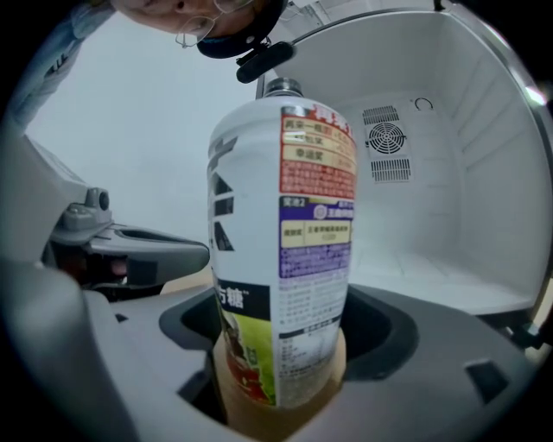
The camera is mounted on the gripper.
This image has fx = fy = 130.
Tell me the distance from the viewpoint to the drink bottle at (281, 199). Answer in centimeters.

6.0 cm

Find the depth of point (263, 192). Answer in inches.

2.4 in

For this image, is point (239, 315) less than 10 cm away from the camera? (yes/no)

yes

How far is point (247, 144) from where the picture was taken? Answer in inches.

2.4 in

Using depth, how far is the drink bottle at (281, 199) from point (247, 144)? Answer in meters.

0.034 m

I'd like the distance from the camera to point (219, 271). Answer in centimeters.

7.2 cm

